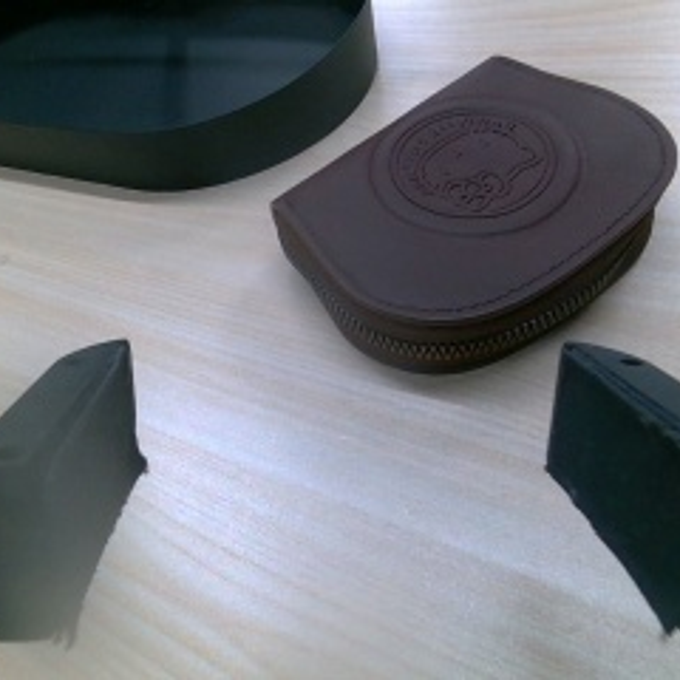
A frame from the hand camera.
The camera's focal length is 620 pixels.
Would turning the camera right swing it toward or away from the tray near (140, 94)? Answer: away from
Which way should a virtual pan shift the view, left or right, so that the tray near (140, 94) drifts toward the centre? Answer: left
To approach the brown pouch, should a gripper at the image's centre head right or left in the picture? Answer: right
